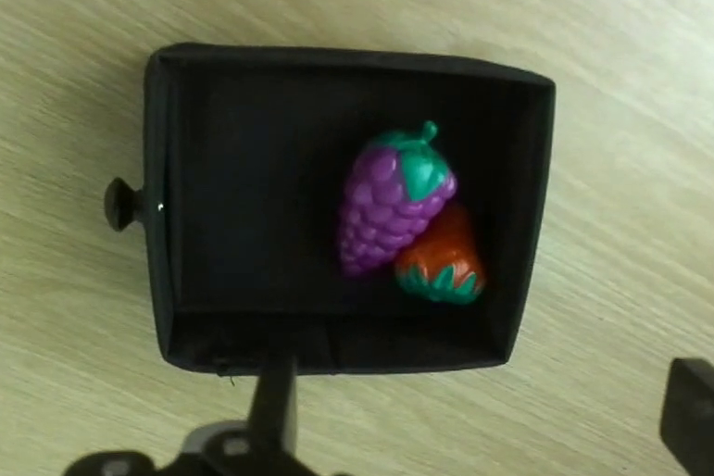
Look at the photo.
the purple grapes @ (384, 207) width (centimeters): 5.7
the purple grapes @ (384, 207) → the black box @ (256, 183) length (centimeters): 7.2
the red strawberry @ (444, 247) range from camera (centimeters): 32.0
sensor-to-small black knob @ (119, 206) distance (centimeters): 30.1
